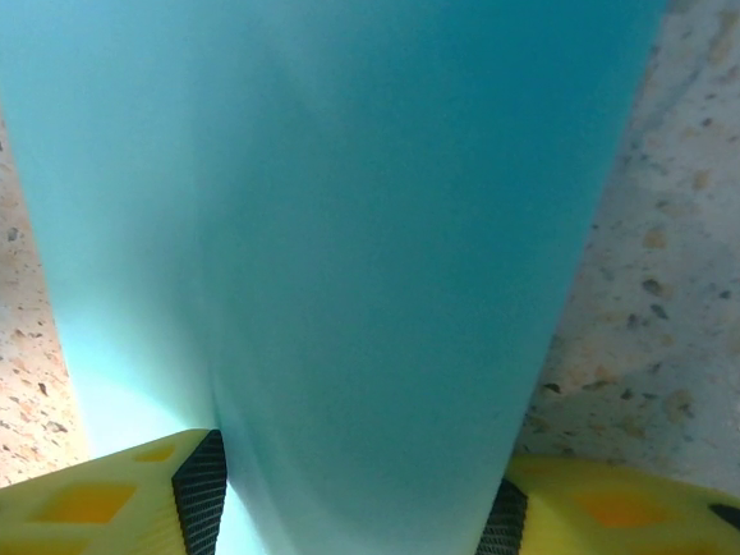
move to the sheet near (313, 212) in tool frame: 1 cm to the left, 5 cm up and 0 cm back.
